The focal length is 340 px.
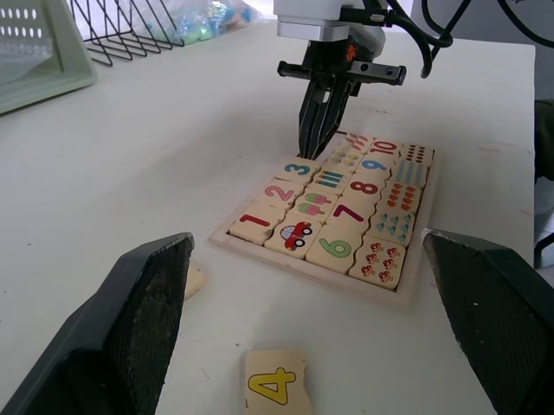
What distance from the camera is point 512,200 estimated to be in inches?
10.33

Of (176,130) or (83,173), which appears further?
(176,130)

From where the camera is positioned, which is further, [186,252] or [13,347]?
[13,347]

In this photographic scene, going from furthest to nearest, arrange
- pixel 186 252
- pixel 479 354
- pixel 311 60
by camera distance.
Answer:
pixel 311 60 → pixel 186 252 → pixel 479 354

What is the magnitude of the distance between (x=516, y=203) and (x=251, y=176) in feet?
0.688

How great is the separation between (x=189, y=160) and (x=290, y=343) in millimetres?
199

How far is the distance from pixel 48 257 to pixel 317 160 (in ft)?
0.703

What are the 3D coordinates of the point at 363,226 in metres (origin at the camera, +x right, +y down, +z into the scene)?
(0.058, 0.012, 0.229)

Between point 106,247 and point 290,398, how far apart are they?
0.150m

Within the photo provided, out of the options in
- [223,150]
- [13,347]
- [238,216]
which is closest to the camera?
[13,347]

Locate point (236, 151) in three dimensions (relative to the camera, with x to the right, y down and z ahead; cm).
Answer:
(-3.8, -5.4, 32.1)

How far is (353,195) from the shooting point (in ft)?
0.841

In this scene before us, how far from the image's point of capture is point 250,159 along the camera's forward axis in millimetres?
309

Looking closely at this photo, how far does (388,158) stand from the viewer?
30.1cm

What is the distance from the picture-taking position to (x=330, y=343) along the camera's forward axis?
0.168 m

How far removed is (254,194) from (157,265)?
0.182 meters

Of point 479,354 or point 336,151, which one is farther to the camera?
point 336,151

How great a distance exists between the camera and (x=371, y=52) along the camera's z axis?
29.7 centimetres

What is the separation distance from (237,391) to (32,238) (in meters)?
0.177

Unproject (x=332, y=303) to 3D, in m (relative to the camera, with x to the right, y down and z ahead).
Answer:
(0.031, 0.052, 0.187)

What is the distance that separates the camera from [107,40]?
0.671 m

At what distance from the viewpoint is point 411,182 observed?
0.271 m

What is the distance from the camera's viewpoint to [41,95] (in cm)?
40.7
